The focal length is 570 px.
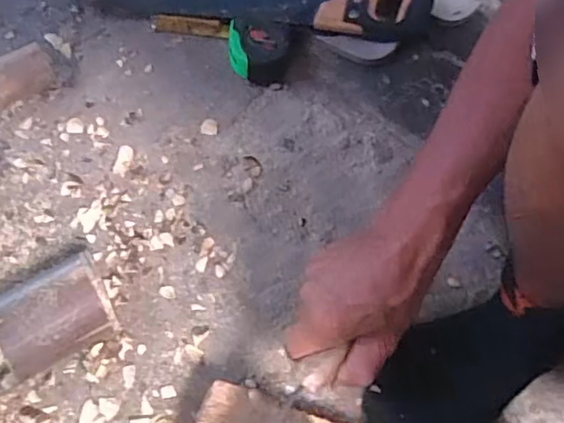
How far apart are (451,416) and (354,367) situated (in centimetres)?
12.0

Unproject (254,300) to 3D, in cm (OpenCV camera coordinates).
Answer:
(-2.9, 8.7, 57.7)

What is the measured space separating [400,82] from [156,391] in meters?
0.446

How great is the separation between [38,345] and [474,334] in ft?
1.268

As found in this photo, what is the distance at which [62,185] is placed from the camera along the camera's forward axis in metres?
0.608

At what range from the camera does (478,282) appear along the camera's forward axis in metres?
0.606

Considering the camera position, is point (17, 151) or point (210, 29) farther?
point (210, 29)

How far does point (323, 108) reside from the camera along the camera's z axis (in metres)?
0.685

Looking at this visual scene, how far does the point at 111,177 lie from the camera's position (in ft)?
2.032

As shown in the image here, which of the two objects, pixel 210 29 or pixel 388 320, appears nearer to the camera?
pixel 388 320

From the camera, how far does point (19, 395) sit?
0.517 m

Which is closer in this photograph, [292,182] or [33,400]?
[33,400]

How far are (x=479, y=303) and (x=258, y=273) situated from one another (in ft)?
0.705

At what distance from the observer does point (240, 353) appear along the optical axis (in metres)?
0.557

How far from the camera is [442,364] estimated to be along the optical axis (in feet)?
1.765

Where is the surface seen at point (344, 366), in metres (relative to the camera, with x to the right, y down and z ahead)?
(0.045, 0.116, 0.458)

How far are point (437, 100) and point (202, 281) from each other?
35.0cm

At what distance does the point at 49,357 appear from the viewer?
503 millimetres

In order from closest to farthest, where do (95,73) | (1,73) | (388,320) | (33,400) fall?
(388,320) → (33,400) → (1,73) → (95,73)

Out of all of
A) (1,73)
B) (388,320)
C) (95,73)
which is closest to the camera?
(388,320)

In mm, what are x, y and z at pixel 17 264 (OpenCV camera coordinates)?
(-274, 56, 566)

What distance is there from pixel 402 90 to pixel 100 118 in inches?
14.32

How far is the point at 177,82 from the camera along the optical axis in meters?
0.679
